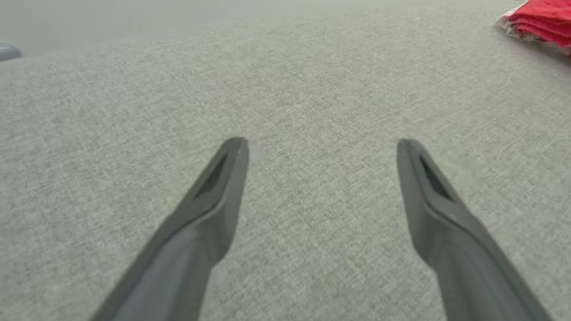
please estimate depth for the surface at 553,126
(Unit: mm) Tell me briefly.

Roughly 206 millimetres from the viewpoint.

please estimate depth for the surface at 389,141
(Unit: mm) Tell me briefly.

Roughly 179 millimetres from the viewpoint.

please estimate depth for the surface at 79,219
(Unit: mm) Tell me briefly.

Roughly 133 millimetres from the viewpoint.

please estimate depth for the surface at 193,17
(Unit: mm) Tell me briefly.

Roughly 620 millimetres from the viewpoint.

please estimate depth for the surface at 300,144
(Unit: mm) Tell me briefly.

Roughly 172 millimetres from the viewpoint.

